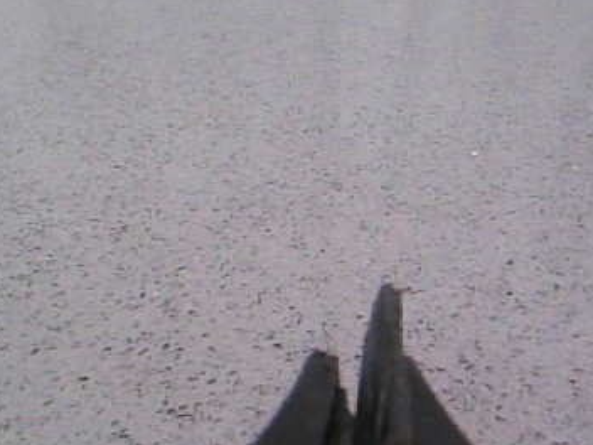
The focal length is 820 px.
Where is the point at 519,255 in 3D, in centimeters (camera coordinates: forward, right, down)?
(28.6, 7.9, 1.2)

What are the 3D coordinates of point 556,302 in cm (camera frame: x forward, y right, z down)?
(25.9, 8.3, 2.6)

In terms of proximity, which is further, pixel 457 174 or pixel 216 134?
pixel 216 134

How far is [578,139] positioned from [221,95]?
18.6cm

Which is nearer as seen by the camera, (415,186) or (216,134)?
(415,186)

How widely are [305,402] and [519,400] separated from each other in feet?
0.43

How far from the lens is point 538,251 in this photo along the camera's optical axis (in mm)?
288

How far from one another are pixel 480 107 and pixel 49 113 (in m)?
0.22

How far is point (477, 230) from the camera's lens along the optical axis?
30.3cm

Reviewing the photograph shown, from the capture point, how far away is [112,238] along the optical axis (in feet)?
1.00

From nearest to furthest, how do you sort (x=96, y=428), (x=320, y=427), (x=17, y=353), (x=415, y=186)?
(x=320, y=427), (x=96, y=428), (x=17, y=353), (x=415, y=186)

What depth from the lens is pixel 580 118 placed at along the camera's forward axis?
402 mm

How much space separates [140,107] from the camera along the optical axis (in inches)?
16.82

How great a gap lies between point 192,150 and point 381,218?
0.11 metres

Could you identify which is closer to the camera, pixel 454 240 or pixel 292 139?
pixel 454 240

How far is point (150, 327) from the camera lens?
10.05 inches

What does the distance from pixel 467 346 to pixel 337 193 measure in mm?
112

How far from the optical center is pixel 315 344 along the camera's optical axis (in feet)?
0.80

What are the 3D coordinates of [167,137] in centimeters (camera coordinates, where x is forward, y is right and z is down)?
(39.2, -6.0, -4.0)

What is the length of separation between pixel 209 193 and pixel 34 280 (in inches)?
3.22

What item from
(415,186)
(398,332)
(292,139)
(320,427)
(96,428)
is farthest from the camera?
(292,139)

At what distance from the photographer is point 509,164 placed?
354mm

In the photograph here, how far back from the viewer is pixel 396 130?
1.289 ft
